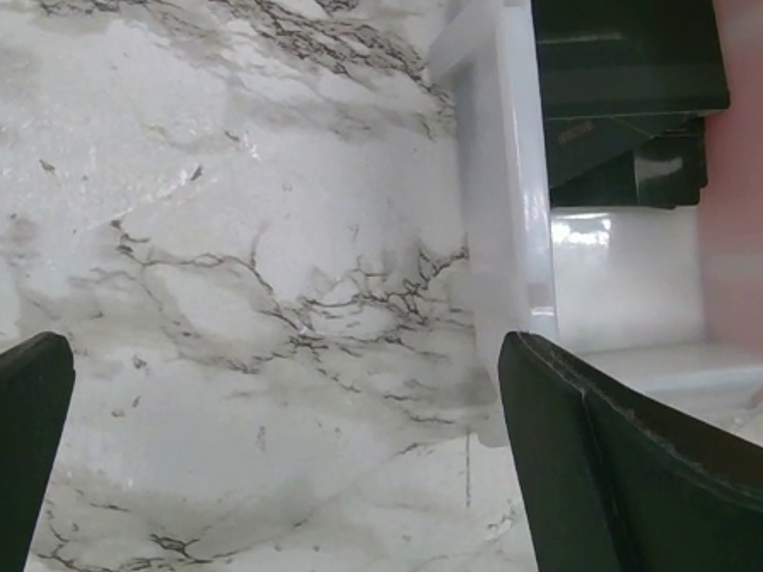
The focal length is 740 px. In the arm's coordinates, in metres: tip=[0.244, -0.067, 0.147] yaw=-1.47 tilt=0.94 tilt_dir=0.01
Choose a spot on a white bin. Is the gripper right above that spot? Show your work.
White bin: pixel (712, 299)
Going straight down, the gripper lands at: (258, 326)
Error right in the image ≈ 0.184 m
Error up in the image ≈ 0.010 m
Image right, in the arm's axes = (cos(yaw), sin(yaw)) = (cos(-1.47), sin(-1.47)) = (0.101, -0.995)
Image up, in the arm's axes = (-sin(yaw), cos(yaw)) = (0.995, 0.101)
Move = error right · image right + error up · image up = 0.184 · (0.101, -0.995) + 0.010 · (0.995, 0.101) = (0.029, -0.182) m
Target = tip + move = (0.244, -0.067) + (0.029, -0.182) = (0.273, -0.249) m
Length of the move = √(0.029² + (-0.182)²) = 0.184 m
Lined up (within 0.02 m)? 0.184 ≥ 0.02, so no
